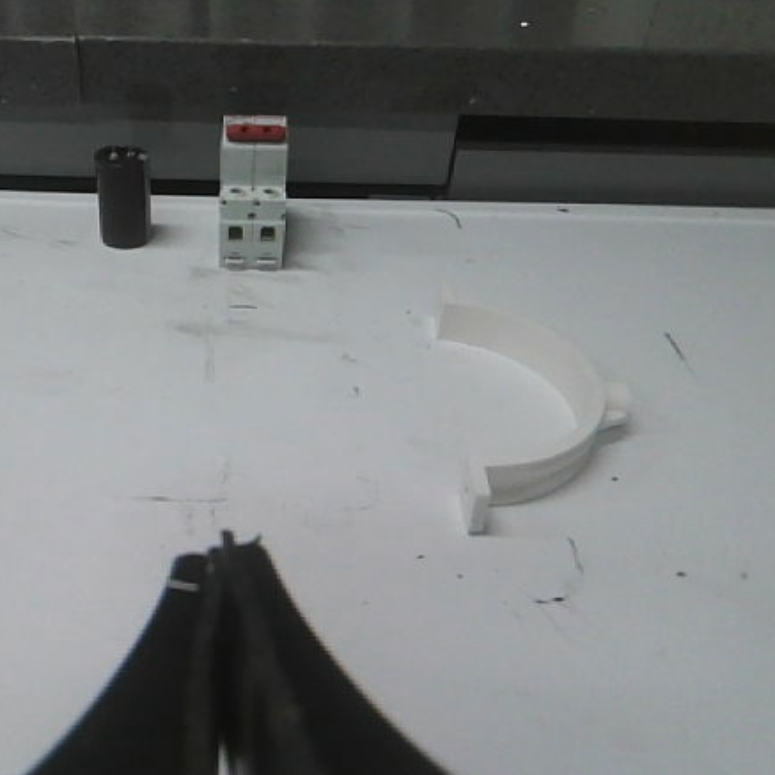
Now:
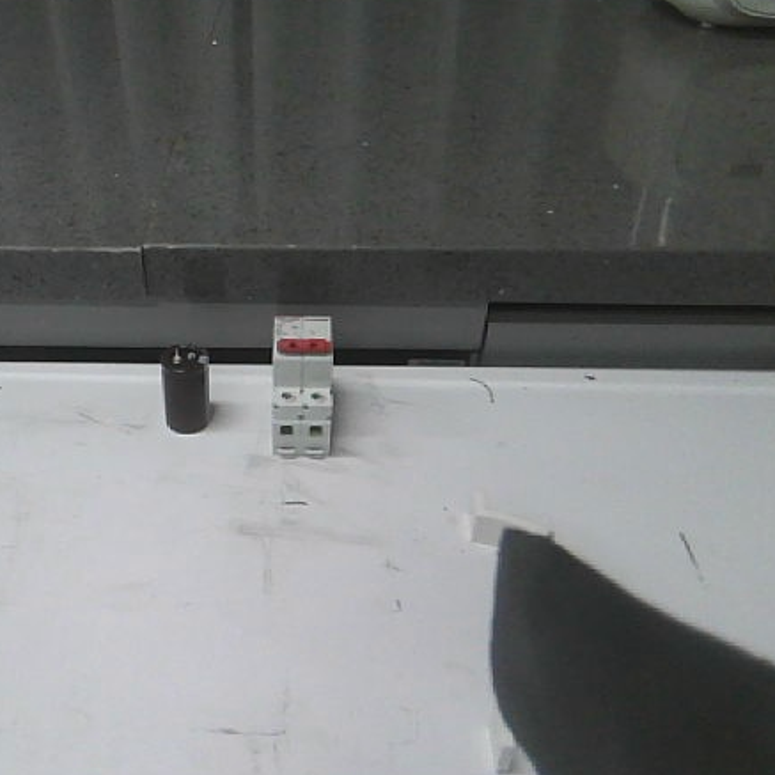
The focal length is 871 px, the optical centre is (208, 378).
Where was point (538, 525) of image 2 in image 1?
[511, 315]
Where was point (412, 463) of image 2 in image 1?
[372, 276]
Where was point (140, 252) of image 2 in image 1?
[76, 44]
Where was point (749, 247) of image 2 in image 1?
[734, 50]
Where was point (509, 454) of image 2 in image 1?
[478, 269]
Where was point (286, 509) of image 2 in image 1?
[232, 312]
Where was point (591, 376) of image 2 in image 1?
[564, 209]
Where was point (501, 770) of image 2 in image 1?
[473, 532]
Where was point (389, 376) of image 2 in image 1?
[348, 206]
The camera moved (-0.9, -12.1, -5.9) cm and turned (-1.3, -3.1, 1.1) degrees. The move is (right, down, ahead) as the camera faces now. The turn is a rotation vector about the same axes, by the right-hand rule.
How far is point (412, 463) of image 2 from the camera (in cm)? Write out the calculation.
Match in image 1: (372, 276)
Lens distortion: small
With the camera's turn undone = (372, 276) rotated by (1.3, 3.1, -1.1) degrees = (420, 251)
Shift in y = 251 - 463 = -212 px
Pixels from centre = 251 - 378 = -127 px
Depth = (focal length · move down - pixels from centre · move ahead) / shift = (871 · (-12.1) - (-127) · (-5.9)) / (-212) = (-10539.1 - 749.3) / (-212) = -11288.4 / (-212) = 53.2 cm
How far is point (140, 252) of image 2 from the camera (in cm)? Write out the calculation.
Match in image 1: (76, 44)
Lens distortion: small
With the camera's turn undone = (76, 44) rotated by (1.3, 3.1, -1.1) degrees = (116, 26)
Shift in y = 26 - 252 = -226 px
Pixels from centre = 26 - 378 = -352 px
Depth = (focal length · move down - pixels from centre · move ahead) / shift = (871 · (-12.1) - (-352) · (-5.9)) / (-226) = (-10539.1 - 2076.8) / (-226) = -12615.9 / (-226) = 55.8 cm
